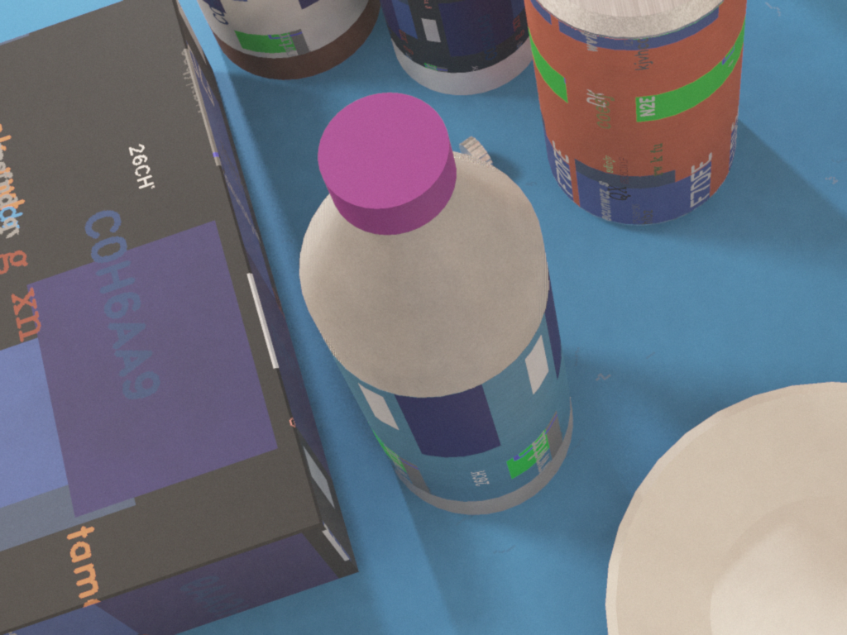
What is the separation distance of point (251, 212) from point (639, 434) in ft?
0.519

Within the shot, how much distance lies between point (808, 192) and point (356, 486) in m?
0.185

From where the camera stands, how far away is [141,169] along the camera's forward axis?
1.625 feet

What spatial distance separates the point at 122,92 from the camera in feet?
1.670

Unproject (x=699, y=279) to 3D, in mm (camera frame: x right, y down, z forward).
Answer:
(94, -13, 511)

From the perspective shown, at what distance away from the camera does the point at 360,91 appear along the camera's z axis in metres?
0.562

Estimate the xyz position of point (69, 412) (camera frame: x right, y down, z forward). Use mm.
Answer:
(-109, 29, 463)

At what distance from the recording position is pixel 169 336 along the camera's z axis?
18.45 inches

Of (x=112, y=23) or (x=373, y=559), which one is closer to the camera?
(x=373, y=559)

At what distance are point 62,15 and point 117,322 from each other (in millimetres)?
181

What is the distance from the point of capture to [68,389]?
46.7cm

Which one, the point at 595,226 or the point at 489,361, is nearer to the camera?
the point at 489,361

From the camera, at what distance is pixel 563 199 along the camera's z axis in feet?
1.742

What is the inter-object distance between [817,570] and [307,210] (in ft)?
0.713

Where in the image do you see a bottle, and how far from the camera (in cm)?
(437, 307), 36.3 cm

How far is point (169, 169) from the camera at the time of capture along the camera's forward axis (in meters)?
0.494

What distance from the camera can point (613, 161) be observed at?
480 mm

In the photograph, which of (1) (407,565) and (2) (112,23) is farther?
(2) (112,23)
